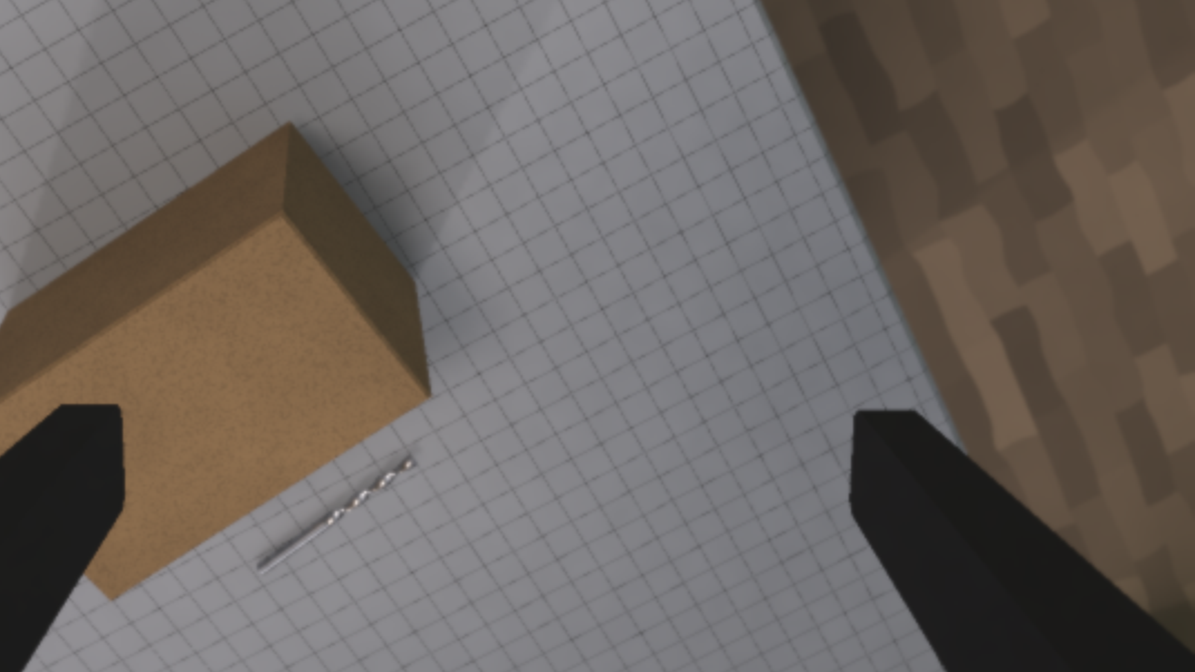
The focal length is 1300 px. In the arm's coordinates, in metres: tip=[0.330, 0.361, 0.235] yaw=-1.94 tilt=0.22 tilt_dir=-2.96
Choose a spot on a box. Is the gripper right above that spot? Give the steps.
Box: pixel (213, 351)
Going straight down, the gripper lands at: (410, 78)
Gap right in the picture ≈ -0.046 m
Gap up in the picture ≈ -0.041 m
Picture right, in the arm's axes = (cos(yaw), sin(yaw)) = (cos(-1.94), sin(-1.94)) = (-0.361, -0.933)
Picture up, in the arm's axes = (-sin(yaw), cos(yaw)) = (0.933, -0.361)
Move = gap right × picture right + gap up × picture up = -0.046 × (-0.361, -0.933) + (-0.041) × (0.933, -0.361) = (-0.022, 0.058) m
Target = tip + move = (0.330, 0.361) + (-0.022, 0.058) = (0.308, 0.419) m
Length of the move = √((-0.022)² + 0.058²) = 0.062 m
Lined up (within 0.02 m)? 0.062 ≥ 0.02, so no
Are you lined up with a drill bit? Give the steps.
Drill bit: pixel (331, 519)
Going straight down, the gripper lands at: (410, 78)
Gap right in the picture ≈ -0.024 m
Gap up in the picture ≈ -0.126 m
Picture right, in the arm's axes = (cos(yaw), sin(yaw)) = (cos(-1.94), sin(-1.94)) = (-0.361, -0.933)
Picture up, in the arm's axes = (-sin(yaw), cos(yaw)) = (0.933, -0.361)
Move = gap right × picture right + gap up × picture up = -0.024 × (-0.361, -0.933) + (-0.126) × (0.933, -0.361) = (-0.109, 0.068) m
Target = tip + move = (0.330, 0.361) + (-0.109, 0.068) = (0.221, 0.429) m
Length of the move = √((-0.109)² + 0.068²) = 0.128 m
Lined up (within 0.02 m)? 0.128 ≥ 0.02, so no
